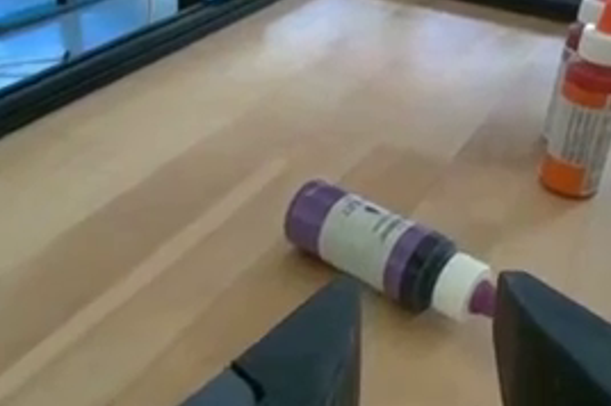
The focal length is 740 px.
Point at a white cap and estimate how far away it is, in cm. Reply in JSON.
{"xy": [466, 272], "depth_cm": 31.4}
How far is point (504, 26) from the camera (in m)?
0.69
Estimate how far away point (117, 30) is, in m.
2.93
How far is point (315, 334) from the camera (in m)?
0.08
